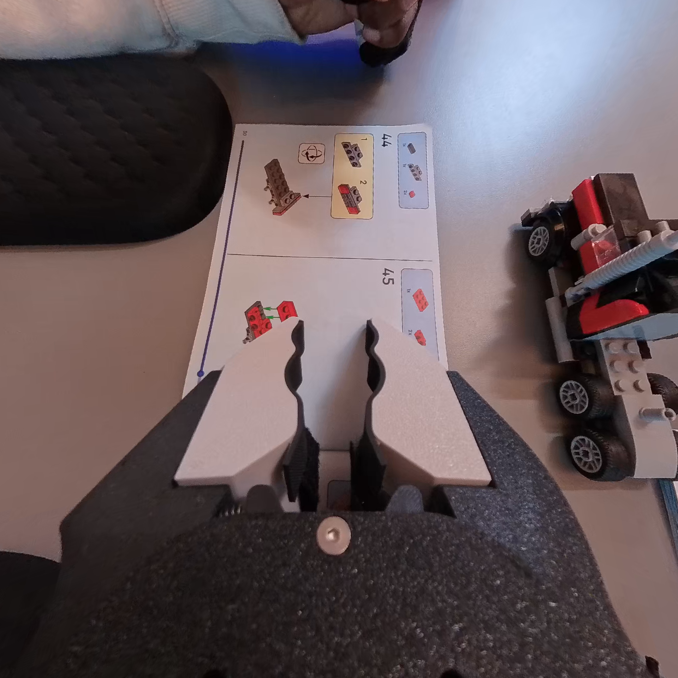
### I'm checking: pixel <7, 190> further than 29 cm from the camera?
No.

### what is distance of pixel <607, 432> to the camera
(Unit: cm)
11.9 cm.

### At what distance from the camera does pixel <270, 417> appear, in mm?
77 mm.

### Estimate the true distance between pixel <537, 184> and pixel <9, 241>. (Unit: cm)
30.6 cm.

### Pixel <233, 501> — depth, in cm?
6.4 cm.

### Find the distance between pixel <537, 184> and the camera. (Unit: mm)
173 mm.

